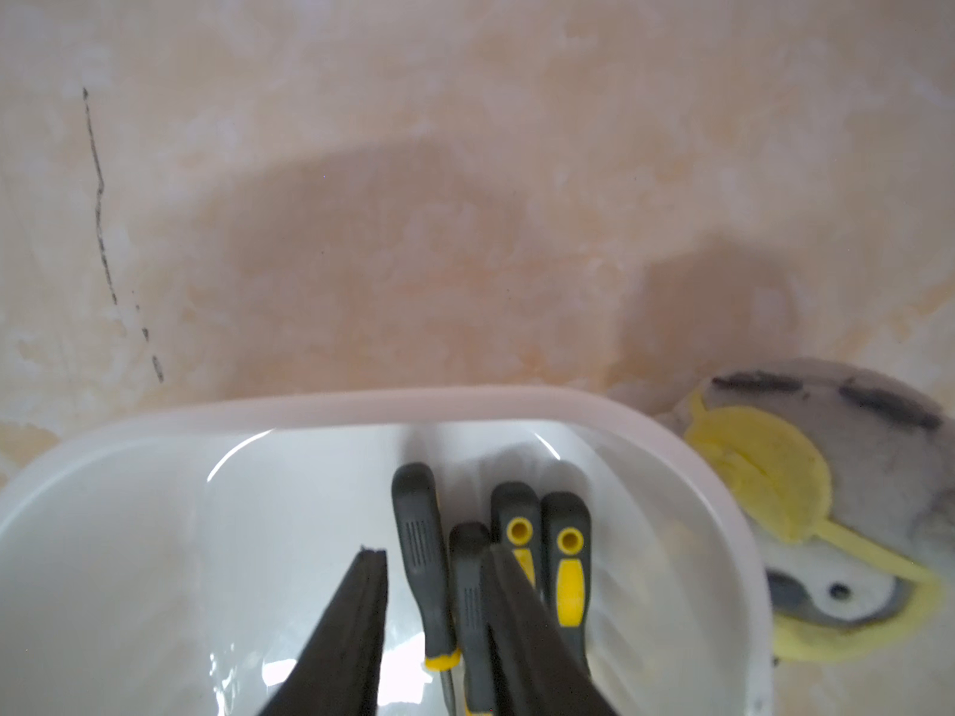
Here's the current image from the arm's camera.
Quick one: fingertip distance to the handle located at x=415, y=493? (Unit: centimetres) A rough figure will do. Around 3 centimetres.
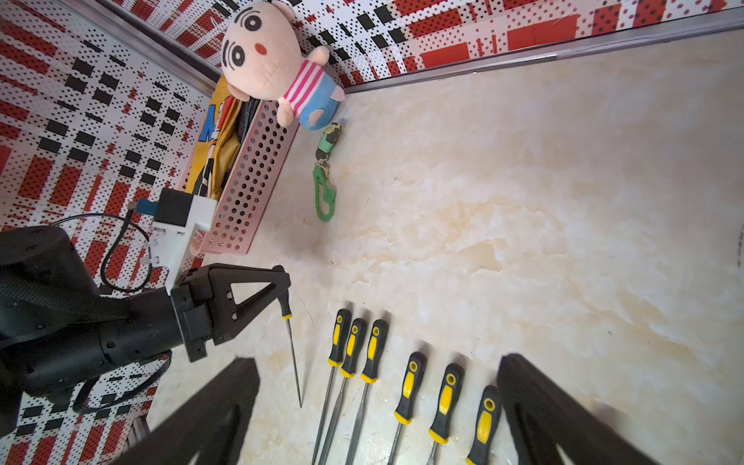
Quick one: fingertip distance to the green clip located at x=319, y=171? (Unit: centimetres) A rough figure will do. Around 36 centimetres.
